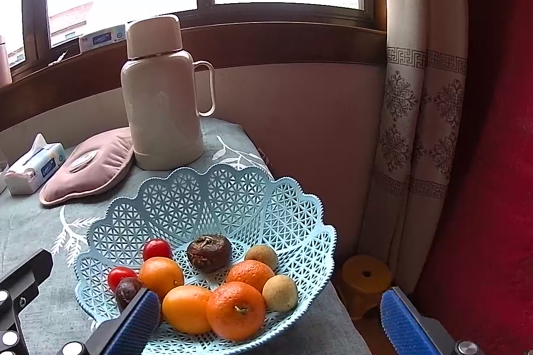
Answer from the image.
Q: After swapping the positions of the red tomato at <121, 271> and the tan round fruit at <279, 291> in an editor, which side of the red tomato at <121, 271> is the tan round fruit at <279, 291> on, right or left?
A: Left
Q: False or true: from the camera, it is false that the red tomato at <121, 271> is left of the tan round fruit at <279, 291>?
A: False
